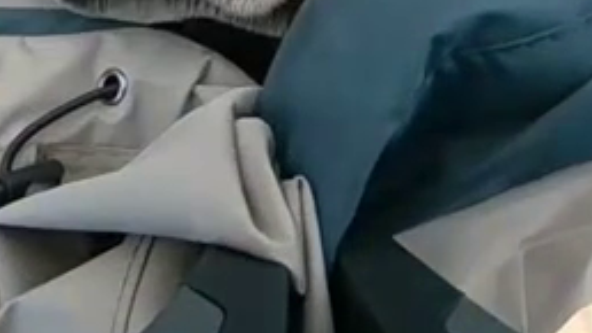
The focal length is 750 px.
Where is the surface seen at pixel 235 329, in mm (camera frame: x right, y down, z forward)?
(-6, 14, 68)

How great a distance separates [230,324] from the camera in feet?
0.23

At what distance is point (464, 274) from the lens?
4.21 inches

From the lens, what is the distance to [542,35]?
0.341ft

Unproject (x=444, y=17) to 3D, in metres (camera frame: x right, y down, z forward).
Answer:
(0.020, -0.020, 0.101)

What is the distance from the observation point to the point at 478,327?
71 mm

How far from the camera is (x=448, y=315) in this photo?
0.07 metres

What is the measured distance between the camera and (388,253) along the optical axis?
8.7 cm

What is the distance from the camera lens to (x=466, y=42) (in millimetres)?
103

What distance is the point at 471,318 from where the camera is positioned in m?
0.07

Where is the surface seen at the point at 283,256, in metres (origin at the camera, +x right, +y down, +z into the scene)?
(-0.002, 0.010, 0.083)

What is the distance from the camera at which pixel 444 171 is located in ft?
0.36

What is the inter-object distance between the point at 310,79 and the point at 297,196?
0.02 meters
